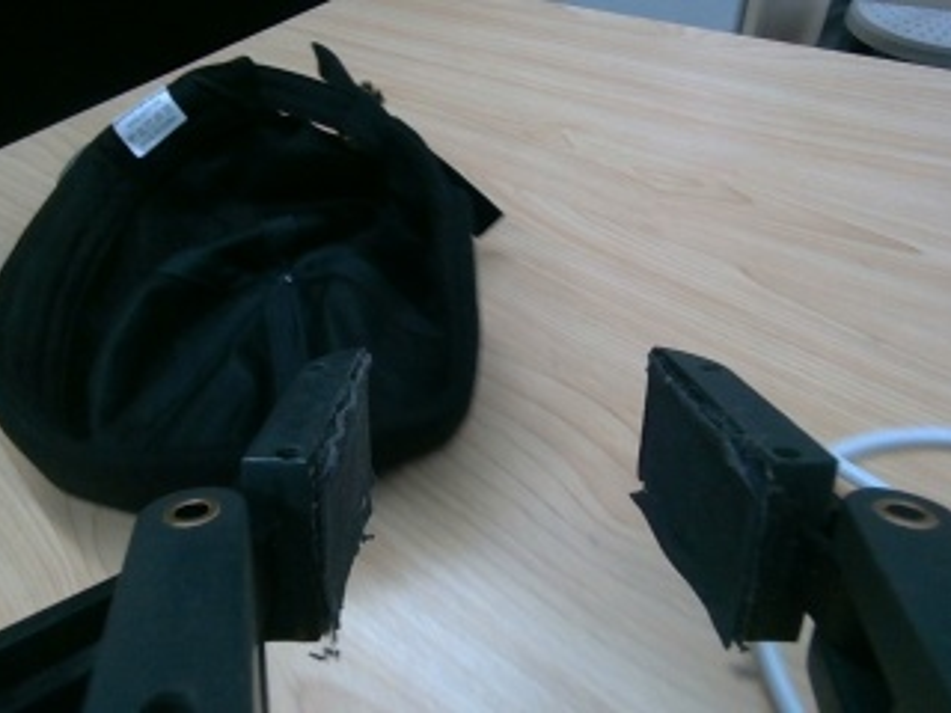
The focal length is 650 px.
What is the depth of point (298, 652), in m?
0.178
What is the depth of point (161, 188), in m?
0.290
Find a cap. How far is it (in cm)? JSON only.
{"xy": [227, 259], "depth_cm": 26.6}
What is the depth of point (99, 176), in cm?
27.8
